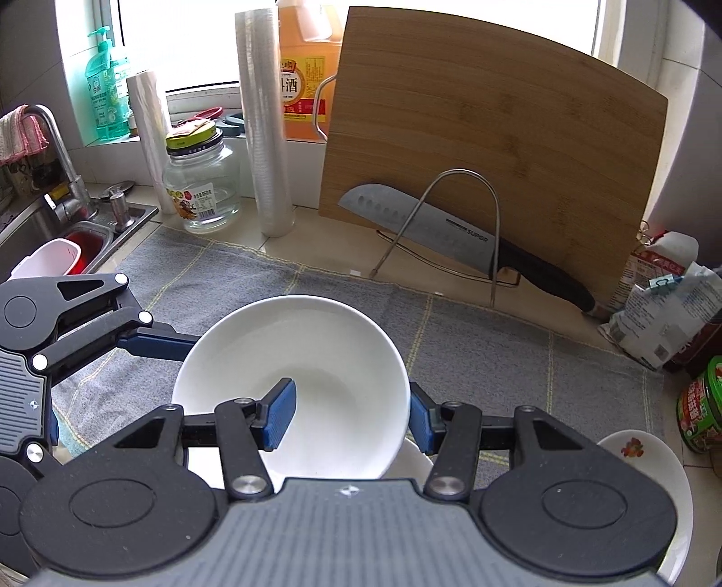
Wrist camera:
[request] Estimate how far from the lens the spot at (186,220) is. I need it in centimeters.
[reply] 44.0 centimetres
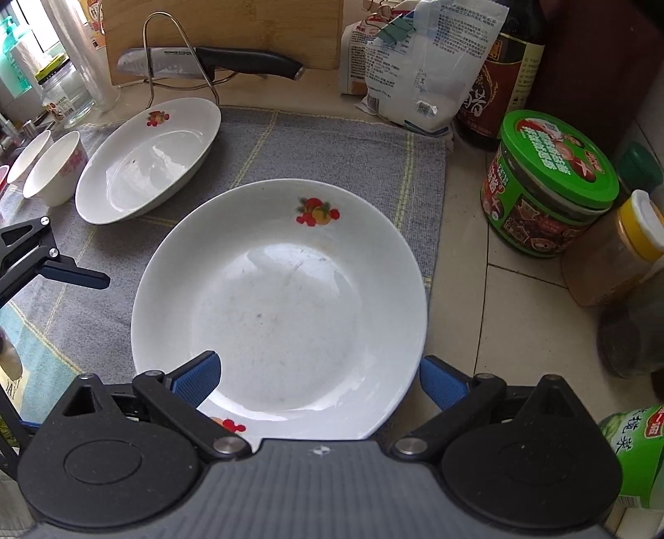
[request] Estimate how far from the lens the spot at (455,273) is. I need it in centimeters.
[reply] 20.9 centimetres
